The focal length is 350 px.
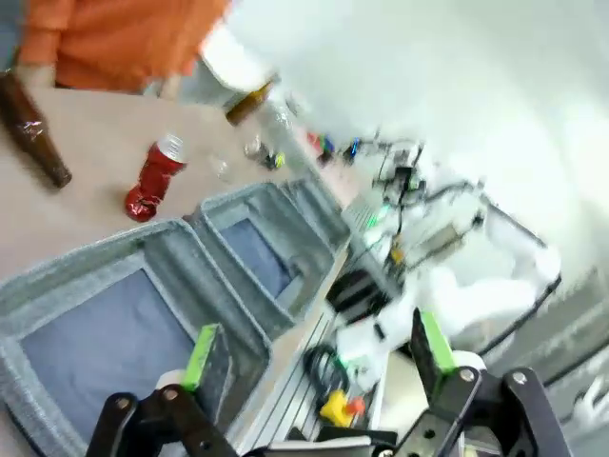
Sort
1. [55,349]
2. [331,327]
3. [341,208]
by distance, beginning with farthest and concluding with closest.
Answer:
[341,208] → [331,327] → [55,349]

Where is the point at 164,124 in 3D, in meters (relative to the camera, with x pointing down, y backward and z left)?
(-0.228, -0.649, 0.293)

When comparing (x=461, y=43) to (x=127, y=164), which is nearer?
(x=127, y=164)

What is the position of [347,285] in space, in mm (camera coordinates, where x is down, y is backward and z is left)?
(351, -2354, -293)

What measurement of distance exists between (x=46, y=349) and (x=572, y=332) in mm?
3771

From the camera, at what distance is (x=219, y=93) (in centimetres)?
121.2

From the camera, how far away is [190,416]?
0.273ft

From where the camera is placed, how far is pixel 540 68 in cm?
207.6

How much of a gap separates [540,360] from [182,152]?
11.632 ft

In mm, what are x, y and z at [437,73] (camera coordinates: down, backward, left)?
(-1592, -2995, -1308)

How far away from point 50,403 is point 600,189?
352.9cm

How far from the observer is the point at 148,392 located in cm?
31.6

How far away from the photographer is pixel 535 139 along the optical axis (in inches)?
112.44

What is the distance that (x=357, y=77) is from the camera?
10.574 ft

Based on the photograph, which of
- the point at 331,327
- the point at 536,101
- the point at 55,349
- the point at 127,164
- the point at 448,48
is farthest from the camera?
the point at 448,48

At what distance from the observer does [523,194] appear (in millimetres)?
3060

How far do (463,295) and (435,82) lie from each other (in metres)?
2.902

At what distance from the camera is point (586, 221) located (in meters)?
2.833

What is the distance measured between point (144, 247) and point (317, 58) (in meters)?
3.408

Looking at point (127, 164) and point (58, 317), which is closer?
point (58, 317)

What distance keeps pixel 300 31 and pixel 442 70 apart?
1.461 meters

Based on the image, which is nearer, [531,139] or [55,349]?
[55,349]

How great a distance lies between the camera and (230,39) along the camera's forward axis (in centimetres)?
159.7
